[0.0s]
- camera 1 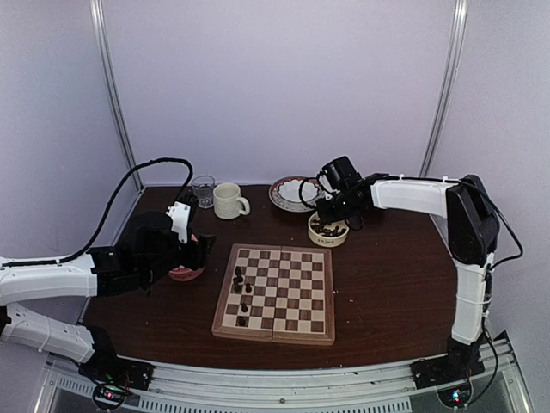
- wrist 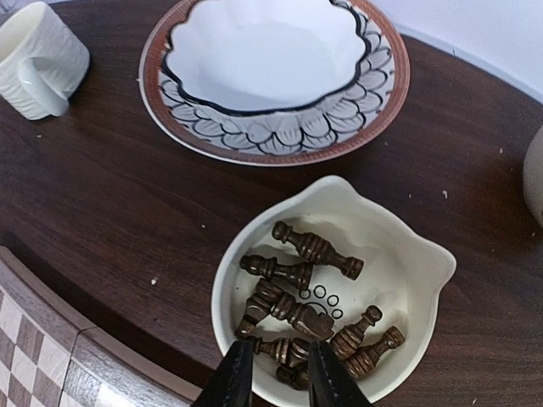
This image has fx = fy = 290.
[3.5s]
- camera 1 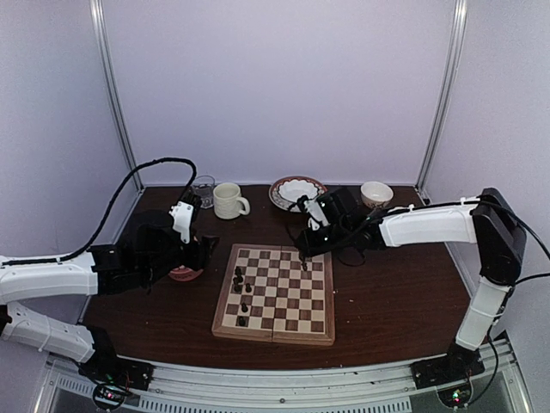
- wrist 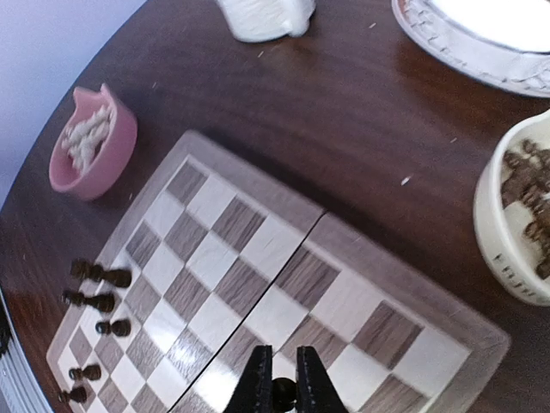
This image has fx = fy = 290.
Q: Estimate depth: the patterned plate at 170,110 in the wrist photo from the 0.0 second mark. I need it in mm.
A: 187 mm.
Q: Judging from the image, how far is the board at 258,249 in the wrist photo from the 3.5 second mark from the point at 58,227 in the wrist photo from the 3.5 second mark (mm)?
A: 293 mm.
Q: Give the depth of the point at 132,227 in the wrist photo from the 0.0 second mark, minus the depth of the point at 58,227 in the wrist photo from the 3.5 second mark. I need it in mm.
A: -103 mm.
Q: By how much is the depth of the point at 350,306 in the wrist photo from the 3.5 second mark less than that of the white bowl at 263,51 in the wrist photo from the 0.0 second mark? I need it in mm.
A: 56 mm.
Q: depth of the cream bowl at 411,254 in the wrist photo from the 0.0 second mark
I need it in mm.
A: 150 mm.
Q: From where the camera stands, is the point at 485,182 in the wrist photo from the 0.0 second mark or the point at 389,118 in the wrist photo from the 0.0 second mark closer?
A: The point at 389,118 in the wrist photo from the 0.0 second mark.
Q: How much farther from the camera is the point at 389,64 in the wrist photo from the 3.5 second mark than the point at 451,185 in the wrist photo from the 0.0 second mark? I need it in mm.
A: 34 mm.
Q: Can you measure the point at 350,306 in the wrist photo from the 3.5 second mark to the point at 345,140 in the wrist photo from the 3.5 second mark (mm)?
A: 125 mm.
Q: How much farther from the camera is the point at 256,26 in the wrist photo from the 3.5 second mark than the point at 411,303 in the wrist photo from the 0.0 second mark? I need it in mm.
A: 117 mm.
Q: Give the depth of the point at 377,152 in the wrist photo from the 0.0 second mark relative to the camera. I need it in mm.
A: 206 mm.
